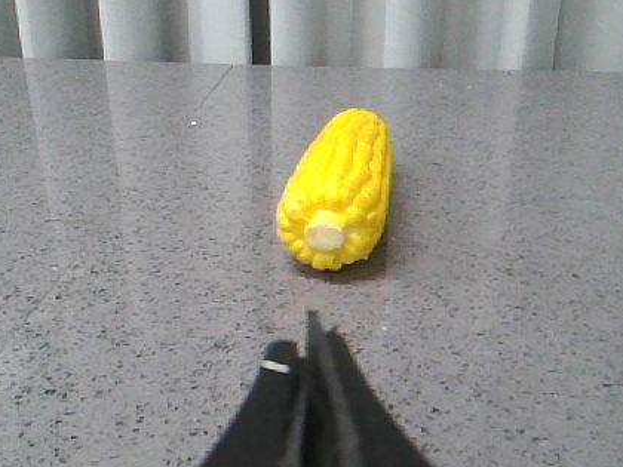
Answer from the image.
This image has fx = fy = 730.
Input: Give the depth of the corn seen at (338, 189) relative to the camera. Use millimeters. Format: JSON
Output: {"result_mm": 326}
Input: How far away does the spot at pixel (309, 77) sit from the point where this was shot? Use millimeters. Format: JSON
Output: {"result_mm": 694}
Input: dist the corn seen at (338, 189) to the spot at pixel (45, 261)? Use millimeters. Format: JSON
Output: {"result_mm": 146}
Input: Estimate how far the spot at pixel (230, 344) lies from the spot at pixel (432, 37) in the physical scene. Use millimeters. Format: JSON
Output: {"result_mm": 517}
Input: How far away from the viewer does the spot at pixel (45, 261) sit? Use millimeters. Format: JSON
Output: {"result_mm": 350}
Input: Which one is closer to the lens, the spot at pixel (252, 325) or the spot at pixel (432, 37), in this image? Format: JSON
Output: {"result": "spot at pixel (252, 325)"}
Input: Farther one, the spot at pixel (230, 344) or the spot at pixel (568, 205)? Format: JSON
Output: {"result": "spot at pixel (568, 205)"}
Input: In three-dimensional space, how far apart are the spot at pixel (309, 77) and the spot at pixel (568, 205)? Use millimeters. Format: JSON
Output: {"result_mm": 341}
